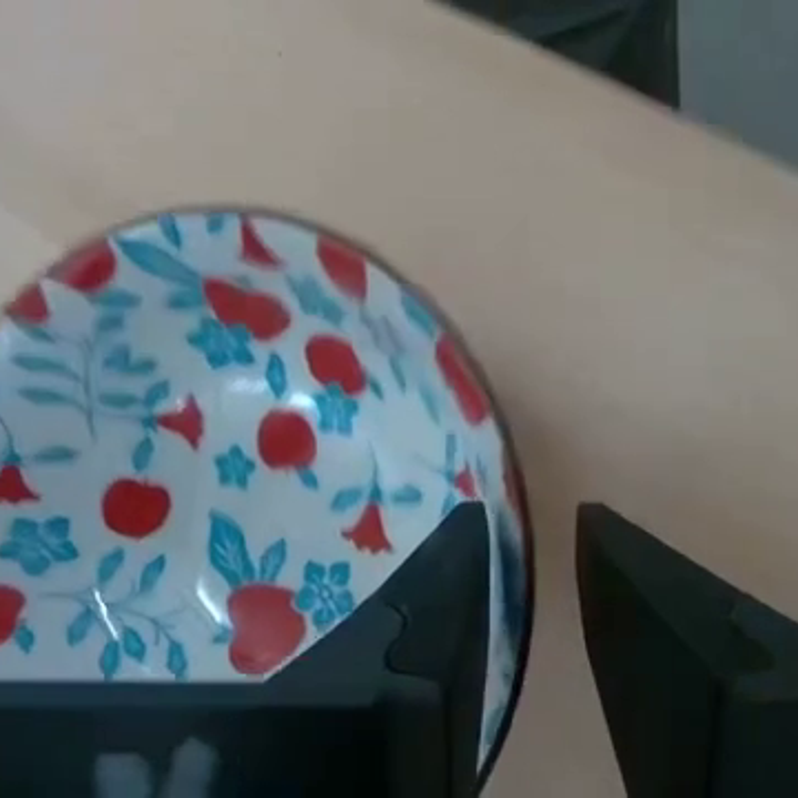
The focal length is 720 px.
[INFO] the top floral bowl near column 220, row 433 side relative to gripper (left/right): left
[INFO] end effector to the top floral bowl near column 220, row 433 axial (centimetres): 4.3
